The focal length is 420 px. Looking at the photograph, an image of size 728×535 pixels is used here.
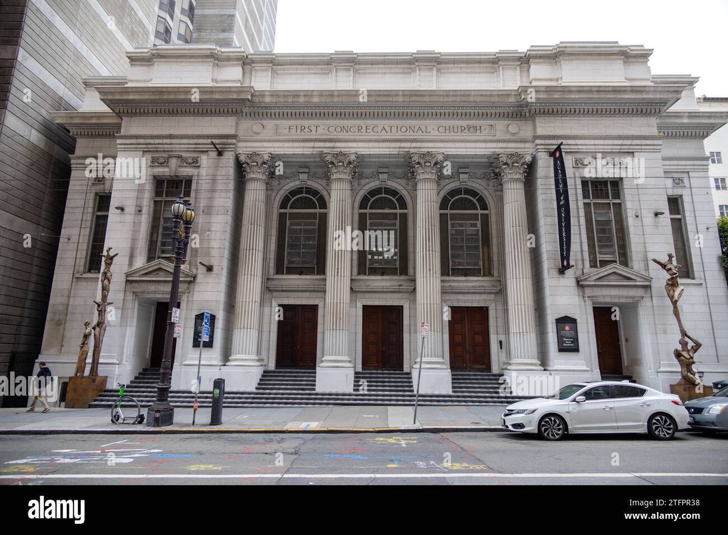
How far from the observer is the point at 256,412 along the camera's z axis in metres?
16.5

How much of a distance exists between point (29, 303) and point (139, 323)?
6998mm

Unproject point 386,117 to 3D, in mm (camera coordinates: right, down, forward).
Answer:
(1150, -7598, 21531)

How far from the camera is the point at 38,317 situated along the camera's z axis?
2292 centimetres

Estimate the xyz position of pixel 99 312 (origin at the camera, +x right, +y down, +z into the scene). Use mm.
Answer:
(-11542, 1966, 18516)

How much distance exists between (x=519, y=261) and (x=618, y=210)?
18.5 ft

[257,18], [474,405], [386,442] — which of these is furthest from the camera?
[257,18]

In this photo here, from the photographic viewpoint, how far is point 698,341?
1886cm

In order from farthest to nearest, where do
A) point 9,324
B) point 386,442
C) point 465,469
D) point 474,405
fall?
point 9,324 > point 474,405 > point 386,442 > point 465,469

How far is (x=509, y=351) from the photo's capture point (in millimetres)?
20797

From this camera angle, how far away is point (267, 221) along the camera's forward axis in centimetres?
2295

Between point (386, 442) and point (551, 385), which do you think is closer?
point (386, 442)

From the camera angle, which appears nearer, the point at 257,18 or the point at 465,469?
the point at 465,469

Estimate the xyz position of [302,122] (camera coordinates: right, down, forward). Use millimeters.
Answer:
(-3164, -7401, 21703)

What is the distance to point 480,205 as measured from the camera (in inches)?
916

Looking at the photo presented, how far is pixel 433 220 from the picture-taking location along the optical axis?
20875 millimetres

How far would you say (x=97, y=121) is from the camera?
2339 cm

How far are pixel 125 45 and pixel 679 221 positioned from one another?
37.0 metres

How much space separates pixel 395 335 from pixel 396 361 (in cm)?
131

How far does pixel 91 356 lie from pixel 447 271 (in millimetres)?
17526

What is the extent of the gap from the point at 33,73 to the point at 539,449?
2831 centimetres

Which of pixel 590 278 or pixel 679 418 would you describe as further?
pixel 590 278

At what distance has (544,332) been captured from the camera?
19.8 meters
